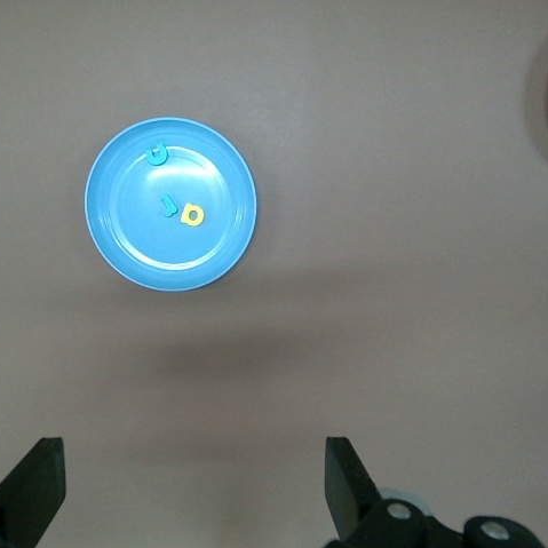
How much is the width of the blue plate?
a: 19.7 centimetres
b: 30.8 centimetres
a: 19.7 centimetres
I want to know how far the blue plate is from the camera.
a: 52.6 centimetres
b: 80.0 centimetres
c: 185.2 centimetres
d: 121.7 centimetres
a: 52.6 centimetres
